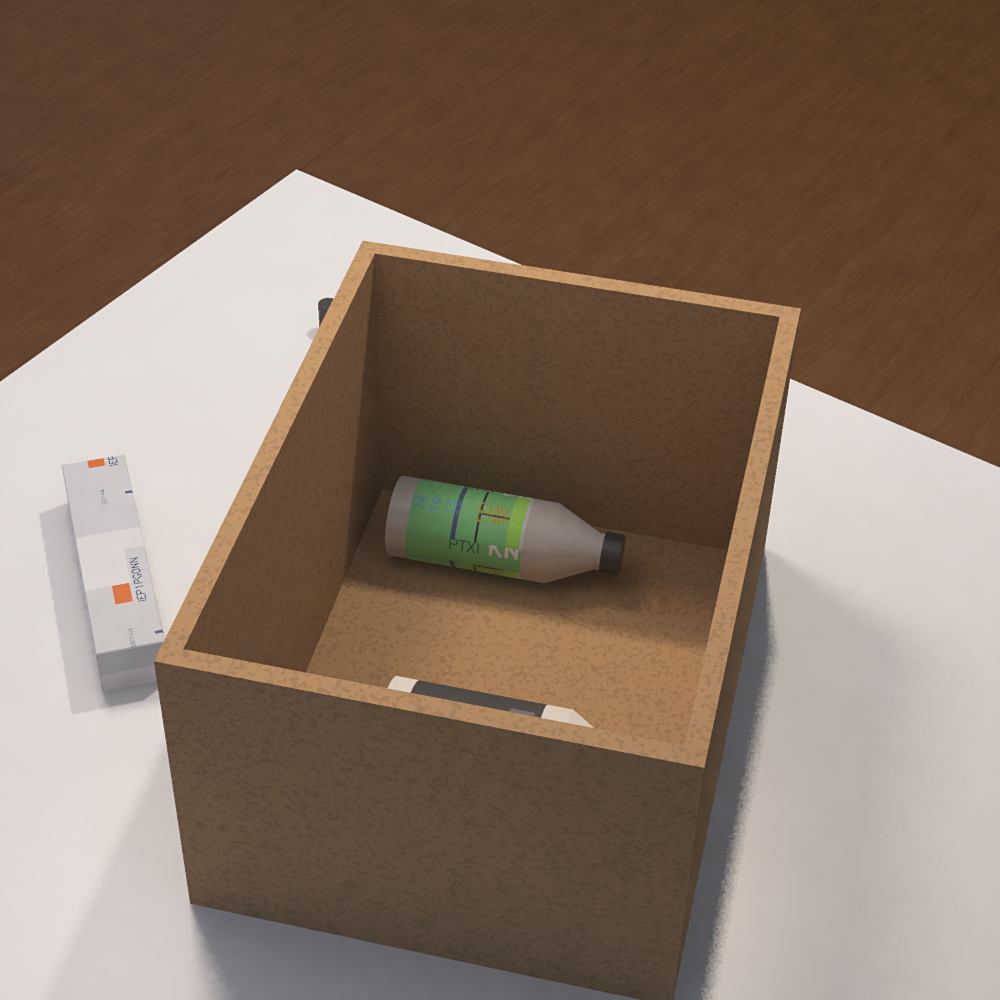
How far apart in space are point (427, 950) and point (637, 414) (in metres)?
0.407

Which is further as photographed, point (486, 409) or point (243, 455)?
point (243, 455)

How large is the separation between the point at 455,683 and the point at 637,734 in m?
0.129

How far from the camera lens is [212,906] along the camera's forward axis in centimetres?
122.3

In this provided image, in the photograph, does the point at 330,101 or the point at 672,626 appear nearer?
the point at 672,626

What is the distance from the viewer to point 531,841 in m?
1.104

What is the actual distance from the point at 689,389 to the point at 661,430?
4.4 centimetres

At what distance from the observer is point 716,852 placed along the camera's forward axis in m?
1.262

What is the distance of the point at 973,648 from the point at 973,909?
0.223m

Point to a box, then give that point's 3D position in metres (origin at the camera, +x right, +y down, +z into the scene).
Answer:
(114, 571), at (-0.267, 0.049, 1.382)

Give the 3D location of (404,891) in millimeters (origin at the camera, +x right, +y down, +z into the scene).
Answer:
(-56, 228, 1165)

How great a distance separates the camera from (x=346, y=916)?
47.08 inches

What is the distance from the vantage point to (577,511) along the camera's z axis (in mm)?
1468

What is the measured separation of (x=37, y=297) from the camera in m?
2.985

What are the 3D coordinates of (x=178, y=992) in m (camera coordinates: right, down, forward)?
(-0.190, 0.291, 1.180)

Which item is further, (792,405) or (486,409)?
(792,405)

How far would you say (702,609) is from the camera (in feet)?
4.637

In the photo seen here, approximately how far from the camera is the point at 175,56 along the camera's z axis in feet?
11.471
